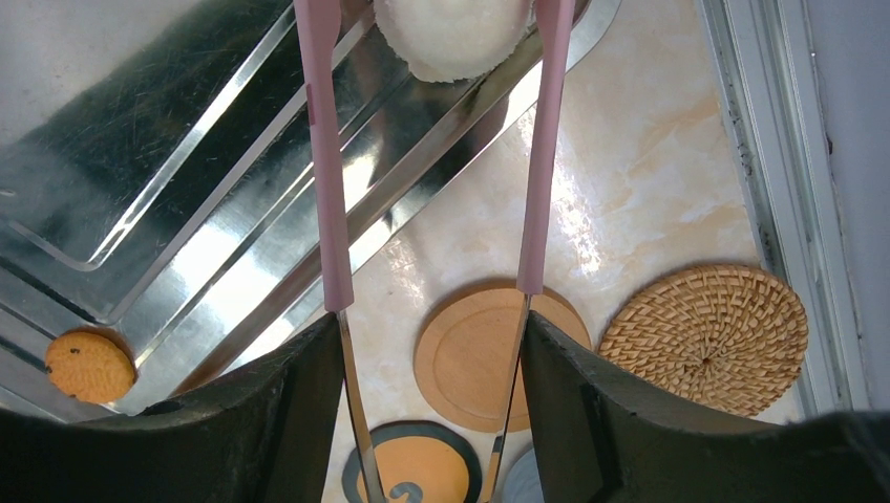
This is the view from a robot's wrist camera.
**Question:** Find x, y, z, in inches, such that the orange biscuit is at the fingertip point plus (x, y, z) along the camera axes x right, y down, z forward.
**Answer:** (-6.9, 1.4, 3.0)

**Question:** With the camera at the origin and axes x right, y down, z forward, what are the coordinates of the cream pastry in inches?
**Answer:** (0.1, -2.9, 5.8)

